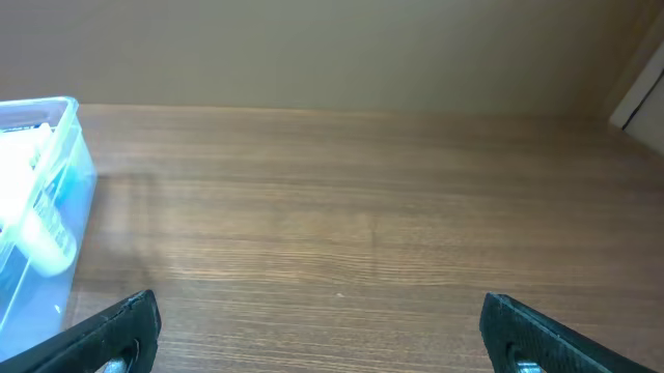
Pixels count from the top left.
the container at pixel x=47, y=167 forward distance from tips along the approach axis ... 17.5 cm
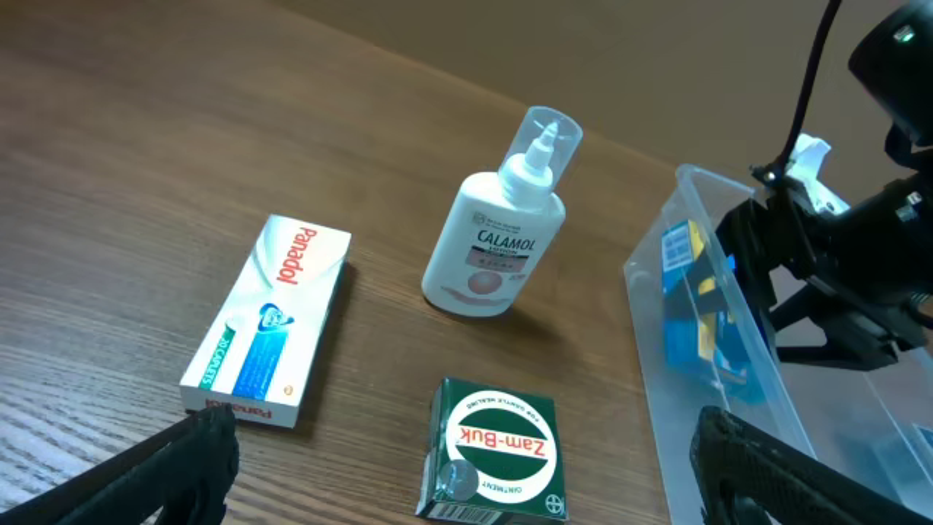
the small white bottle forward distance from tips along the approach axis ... 16.6 cm
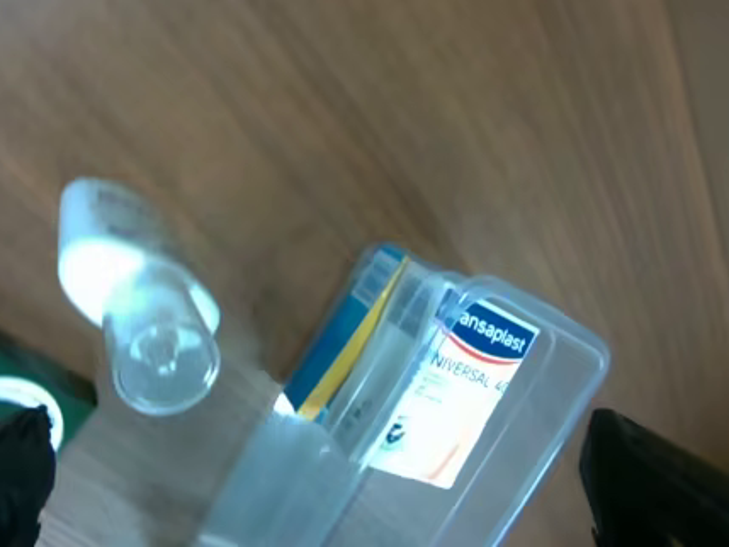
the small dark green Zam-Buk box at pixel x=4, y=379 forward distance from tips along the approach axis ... 12.5 cm
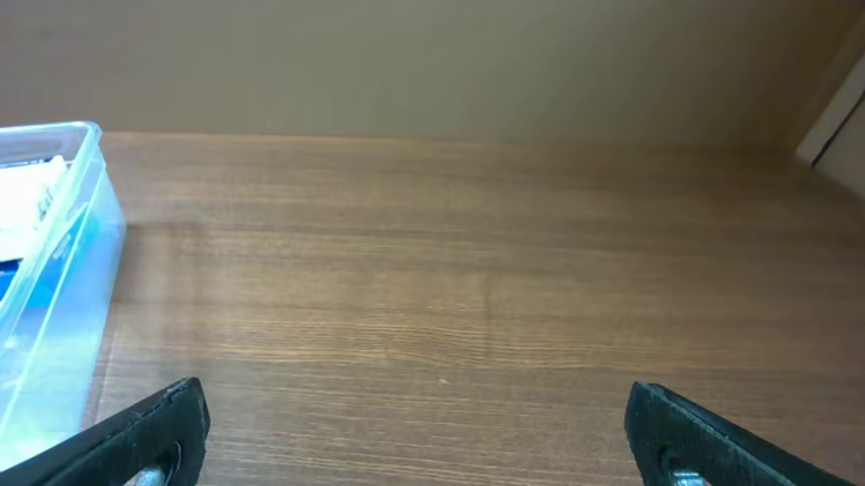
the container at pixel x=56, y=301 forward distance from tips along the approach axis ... 14.1 cm
